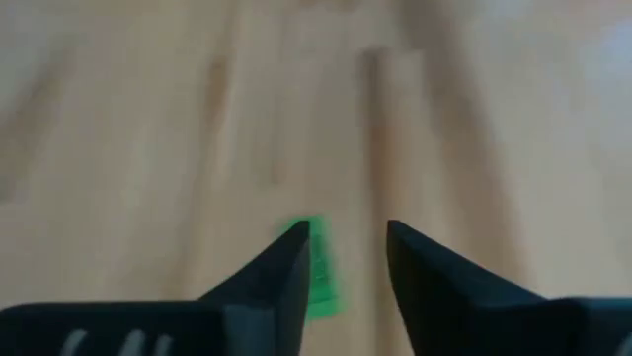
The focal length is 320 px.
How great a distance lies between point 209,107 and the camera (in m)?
0.199

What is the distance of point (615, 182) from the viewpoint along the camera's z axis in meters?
0.223

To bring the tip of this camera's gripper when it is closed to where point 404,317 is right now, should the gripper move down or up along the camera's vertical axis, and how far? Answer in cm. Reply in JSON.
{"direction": "down", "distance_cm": 2.1}

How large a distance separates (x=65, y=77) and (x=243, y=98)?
4.20 inches

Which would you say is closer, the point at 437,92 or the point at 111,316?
the point at 111,316

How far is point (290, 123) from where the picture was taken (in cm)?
20.3

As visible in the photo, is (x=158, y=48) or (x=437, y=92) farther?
(x=437, y=92)

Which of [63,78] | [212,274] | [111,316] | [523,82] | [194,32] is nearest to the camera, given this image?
[111,316]

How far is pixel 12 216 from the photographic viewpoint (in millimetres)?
155

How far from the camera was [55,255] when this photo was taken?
15.0cm

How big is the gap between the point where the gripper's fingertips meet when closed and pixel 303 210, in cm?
7.3

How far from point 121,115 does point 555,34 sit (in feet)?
1.173

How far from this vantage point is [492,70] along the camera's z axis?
0.253m

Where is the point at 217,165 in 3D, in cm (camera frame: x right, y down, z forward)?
(-6.0, -0.7, 18.3)

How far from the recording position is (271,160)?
0.189 meters

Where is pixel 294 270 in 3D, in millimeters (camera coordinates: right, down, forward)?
(-6, 21, 72)

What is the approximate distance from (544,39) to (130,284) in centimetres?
36.2

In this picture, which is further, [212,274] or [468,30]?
[468,30]

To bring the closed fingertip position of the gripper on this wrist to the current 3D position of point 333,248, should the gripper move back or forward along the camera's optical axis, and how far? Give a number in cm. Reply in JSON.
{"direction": "forward", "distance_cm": 6.3}

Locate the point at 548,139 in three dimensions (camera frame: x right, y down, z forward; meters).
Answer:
(0.164, -0.028, 0.230)

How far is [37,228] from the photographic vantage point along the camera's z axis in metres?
0.154

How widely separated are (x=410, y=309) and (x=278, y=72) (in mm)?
180

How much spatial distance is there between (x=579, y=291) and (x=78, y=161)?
29.0 cm

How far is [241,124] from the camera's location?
19.7cm

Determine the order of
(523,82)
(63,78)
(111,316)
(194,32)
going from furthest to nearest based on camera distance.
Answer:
(523,82), (194,32), (63,78), (111,316)

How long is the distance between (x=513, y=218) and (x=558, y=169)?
0.192ft

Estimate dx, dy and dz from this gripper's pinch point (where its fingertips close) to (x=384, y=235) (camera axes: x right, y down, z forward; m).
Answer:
(0.024, 0.014, 0.070)
